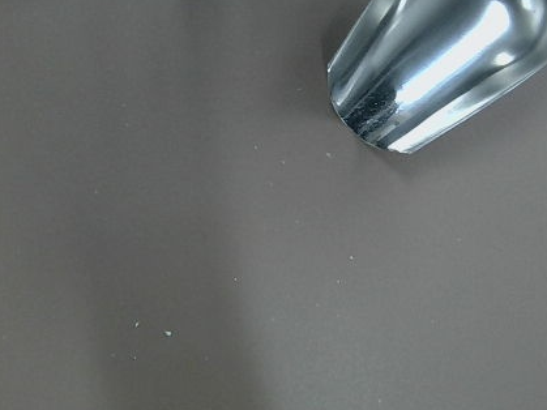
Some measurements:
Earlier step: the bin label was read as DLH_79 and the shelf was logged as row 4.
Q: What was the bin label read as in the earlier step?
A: DLH_79
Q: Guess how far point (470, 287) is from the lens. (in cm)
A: 35.8
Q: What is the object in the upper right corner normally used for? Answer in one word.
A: Scooping
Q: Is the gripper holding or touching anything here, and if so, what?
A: No gripper fingers are visible, so it isn't clear whether anything is being held.
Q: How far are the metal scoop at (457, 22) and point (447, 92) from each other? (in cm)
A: 3.9
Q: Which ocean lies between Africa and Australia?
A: The Indian Ocean lies between Africa and Australia.
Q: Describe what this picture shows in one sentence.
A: A shiny, curved metal object that looks like a scoop is at the top right, over a plain grey surface with a few tiny pale specks.
